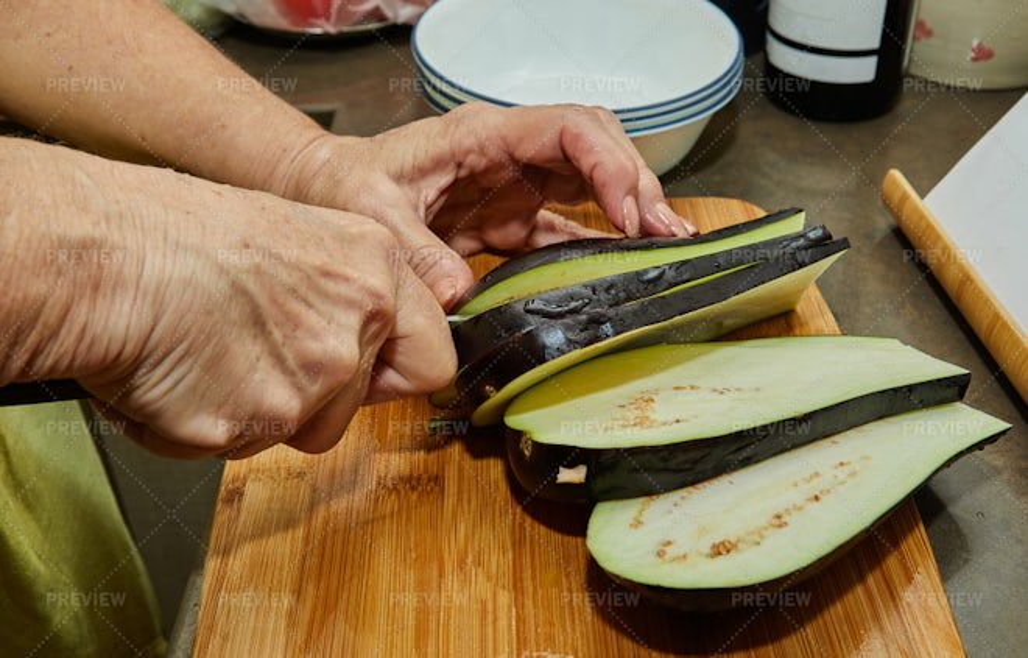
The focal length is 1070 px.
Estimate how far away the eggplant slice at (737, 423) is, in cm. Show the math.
Opposite edges: (517, 476), (961, 367)
Actual size ~ 17.0 cm
Size in the image = sqrt((961 - 517)**2 + (476 - 367)**2) = 457 px
Depth = focal length * actual size / size in the image = 1070 * 17.0 / 457 = 39.8 cm
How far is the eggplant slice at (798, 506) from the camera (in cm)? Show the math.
Opposite edges: (587, 551), (1011, 426)
Actual size ~ 15.3 cm
Size in the image = sqrt((1011 - 587)**2 + (551 - 426)**2) = 442 px
Depth = focal length * actual size / size in the image = 1070 * 15.3 / 442 = 37.0 cm
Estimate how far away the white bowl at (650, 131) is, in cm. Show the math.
Opposite edges: (419, 89), (740, 89)
Actual size ~ 16.2 cm
Size in the image = 740 - 419 = 321 px
Depth = focal length * actual size / size in the image = 1070 * 16.2 / 321 = 54.0 cm
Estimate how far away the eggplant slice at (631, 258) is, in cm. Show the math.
Opposite edges: (471, 293), (800, 209)
Actual size ~ 13.8 cm
Size in the image = sqrt((800 - 471)**2 + (293 - 209)**2) = 340 px
Depth = focal length * actual size / size in the image = 1070 * 13.8 / 340 = 43.4 cm
